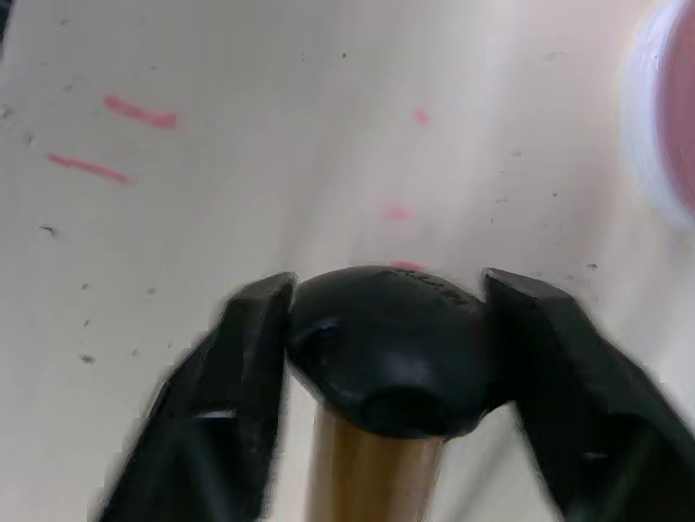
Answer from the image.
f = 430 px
Question: Are the camera and pixel column 437, row 209 separated by more than 8 inches? True or false?
Answer: False.

Question: Next, the distance between pixel column 354, row 131 and pixel column 533, row 356. Roughly is fine.
Answer: Between pixel column 354, row 131 and pixel column 533, row 356, the distance is 4 inches.

Question: Please estimate how far pixel column 395, row 226 lies from pixel column 79, row 19. Roughly is fine.
Answer: A straight line from pixel column 395, row 226 to pixel column 79, row 19 would be 4 inches long.

